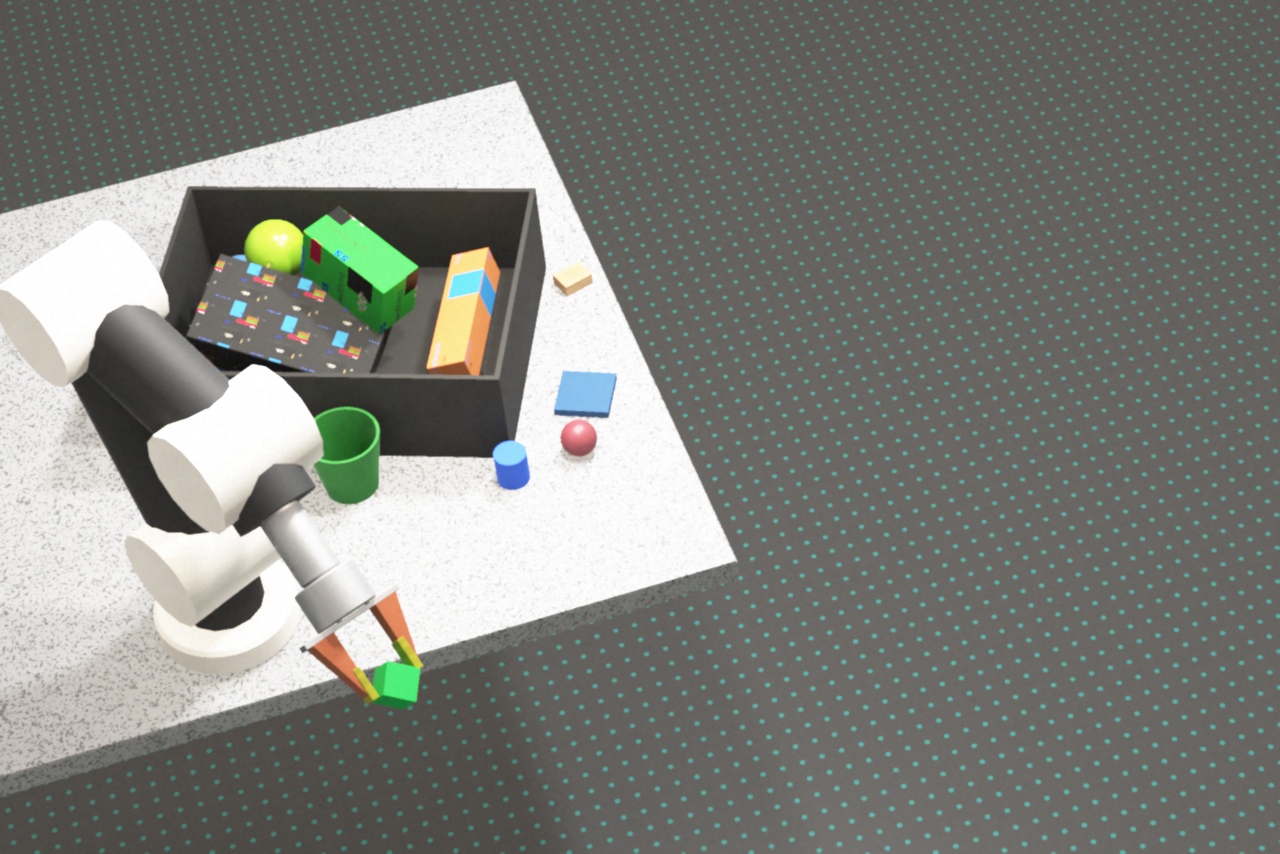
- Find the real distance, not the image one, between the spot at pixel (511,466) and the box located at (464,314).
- Around 0.20 meters
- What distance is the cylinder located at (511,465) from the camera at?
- Around 2.67 meters
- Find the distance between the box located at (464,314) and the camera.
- Around 2.78 meters
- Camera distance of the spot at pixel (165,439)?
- Around 2.31 meters
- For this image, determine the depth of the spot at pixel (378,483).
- Around 2.72 meters
